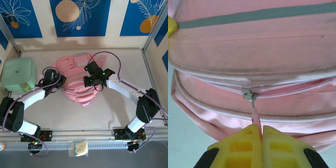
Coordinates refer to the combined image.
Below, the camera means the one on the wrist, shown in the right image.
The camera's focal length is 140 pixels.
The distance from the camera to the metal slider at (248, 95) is 12 cm.
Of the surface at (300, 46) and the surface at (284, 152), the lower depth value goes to the surface at (284, 152).
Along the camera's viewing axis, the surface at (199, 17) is 15 cm out.
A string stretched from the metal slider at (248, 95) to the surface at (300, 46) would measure 6 cm.
